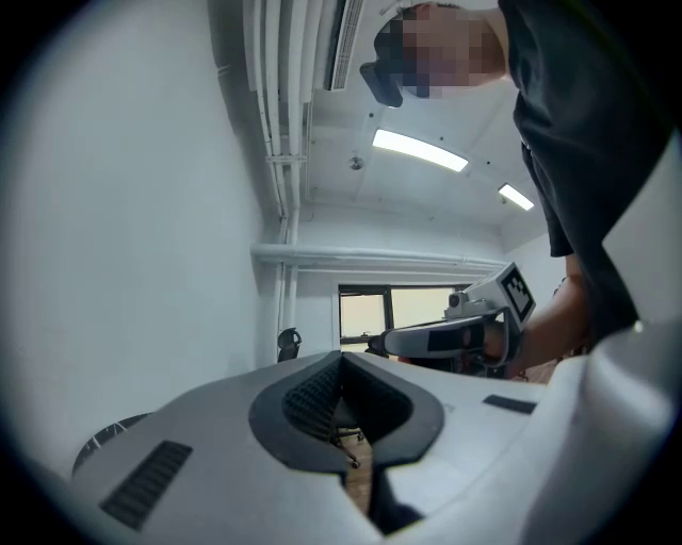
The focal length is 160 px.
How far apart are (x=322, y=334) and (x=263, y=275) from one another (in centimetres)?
125.6

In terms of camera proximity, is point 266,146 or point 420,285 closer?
point 266,146

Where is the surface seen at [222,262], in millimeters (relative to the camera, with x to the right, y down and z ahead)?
(-1030, -96, 1199)

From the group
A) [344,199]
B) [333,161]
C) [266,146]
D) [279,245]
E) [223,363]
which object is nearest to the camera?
[223,363]

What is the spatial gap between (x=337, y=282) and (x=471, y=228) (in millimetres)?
3619

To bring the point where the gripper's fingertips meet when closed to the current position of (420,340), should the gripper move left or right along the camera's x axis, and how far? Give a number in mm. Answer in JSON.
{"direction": "right", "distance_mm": 64}

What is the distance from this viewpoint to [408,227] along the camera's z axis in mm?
2850

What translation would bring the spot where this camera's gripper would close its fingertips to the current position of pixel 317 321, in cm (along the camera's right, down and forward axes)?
(-36.9, 66.0, 216.9)

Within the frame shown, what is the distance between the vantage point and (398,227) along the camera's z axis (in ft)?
9.17

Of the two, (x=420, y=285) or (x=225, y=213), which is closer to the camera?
(x=225, y=213)

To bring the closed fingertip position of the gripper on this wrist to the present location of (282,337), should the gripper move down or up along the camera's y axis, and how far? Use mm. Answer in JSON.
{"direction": "down", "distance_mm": 517}

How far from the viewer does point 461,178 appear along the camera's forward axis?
2.19 metres

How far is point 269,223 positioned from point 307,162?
107.8 centimetres

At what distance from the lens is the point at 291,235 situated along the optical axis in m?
2.02

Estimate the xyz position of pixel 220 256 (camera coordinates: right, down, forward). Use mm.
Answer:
(-1017, -147, 1154)

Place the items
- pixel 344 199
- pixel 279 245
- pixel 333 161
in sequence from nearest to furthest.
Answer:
pixel 279 245 < pixel 333 161 < pixel 344 199

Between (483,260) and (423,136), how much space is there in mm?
2397

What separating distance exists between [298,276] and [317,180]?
1.60 m

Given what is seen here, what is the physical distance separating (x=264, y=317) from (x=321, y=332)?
2.784 feet

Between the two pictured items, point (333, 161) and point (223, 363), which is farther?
point (333, 161)

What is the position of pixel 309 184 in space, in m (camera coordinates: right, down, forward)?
(-0.543, -1.508, 2.489)

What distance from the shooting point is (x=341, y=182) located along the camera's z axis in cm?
248.3

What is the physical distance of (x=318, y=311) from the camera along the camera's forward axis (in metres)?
2.33

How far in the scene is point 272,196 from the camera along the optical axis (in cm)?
230.0

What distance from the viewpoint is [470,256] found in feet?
9.85

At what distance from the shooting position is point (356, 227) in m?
2.62

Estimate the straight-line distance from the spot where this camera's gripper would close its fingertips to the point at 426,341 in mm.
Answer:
73
